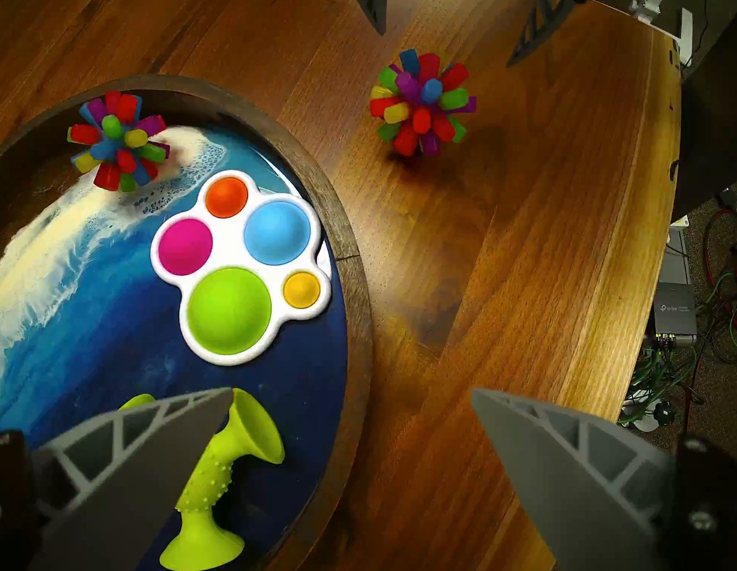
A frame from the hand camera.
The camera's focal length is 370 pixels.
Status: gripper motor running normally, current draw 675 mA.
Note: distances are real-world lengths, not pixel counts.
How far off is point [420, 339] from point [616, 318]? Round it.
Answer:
0.14 meters
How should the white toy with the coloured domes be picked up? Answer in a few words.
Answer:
Grip its white rim gently
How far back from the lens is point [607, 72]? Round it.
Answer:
0.30 meters
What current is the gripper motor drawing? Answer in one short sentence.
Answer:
The gripper motor is drawing 675 mA.
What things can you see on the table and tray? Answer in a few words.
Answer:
Two spiky balls, a bubble toy, a suction-cup toy
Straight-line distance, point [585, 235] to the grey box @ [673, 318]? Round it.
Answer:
0.56 meters
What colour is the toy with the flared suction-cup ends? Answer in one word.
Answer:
Green
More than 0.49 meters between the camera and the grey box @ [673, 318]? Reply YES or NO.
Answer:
YES
